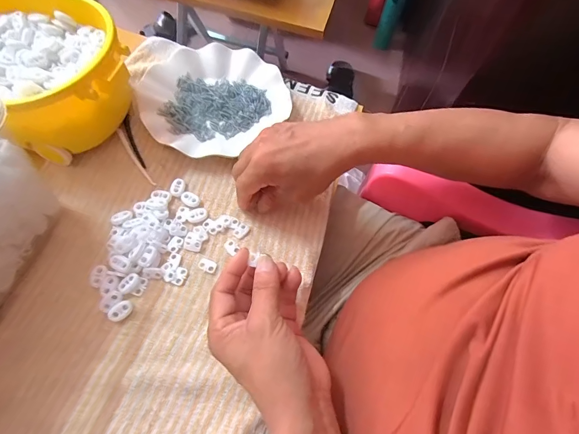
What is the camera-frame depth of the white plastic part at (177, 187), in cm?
38.4
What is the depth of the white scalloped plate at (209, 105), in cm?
43.9
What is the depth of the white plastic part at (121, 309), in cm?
32.2
